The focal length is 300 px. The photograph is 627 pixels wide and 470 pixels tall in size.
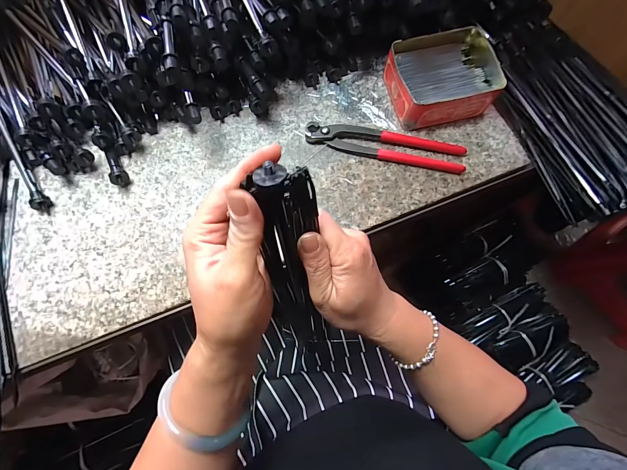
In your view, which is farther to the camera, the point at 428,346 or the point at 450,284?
the point at 450,284

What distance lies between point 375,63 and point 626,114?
1.018ft

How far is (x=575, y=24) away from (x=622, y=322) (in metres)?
1.07

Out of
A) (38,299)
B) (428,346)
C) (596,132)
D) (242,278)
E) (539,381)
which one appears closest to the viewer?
(242,278)

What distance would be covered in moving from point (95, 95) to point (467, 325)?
99.5 cm

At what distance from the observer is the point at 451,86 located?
0.38 metres

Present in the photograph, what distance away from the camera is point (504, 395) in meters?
0.27

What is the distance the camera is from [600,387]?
113.0 cm

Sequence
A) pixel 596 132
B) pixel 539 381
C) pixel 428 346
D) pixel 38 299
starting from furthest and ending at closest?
pixel 539 381, pixel 596 132, pixel 38 299, pixel 428 346

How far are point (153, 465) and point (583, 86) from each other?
0.61 metres

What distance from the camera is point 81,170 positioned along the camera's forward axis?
36.8 centimetres

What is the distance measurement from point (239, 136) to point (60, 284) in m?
0.26

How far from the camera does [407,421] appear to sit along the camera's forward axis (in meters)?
0.30

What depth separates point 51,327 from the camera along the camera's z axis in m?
0.32

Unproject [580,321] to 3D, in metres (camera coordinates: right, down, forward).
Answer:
(1.030, 0.334, 1.172)

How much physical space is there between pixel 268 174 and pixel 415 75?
1.008ft

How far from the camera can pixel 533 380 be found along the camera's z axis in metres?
0.90

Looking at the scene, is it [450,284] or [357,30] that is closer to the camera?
[357,30]

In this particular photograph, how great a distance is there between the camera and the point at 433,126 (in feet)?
1.28

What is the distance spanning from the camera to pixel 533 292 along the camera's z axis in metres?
0.94

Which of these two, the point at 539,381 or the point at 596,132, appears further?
the point at 539,381

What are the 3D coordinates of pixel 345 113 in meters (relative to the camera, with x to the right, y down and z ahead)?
(0.042, -0.159, 0.398)

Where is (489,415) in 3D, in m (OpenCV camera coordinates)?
(0.156, 0.160, 0.270)
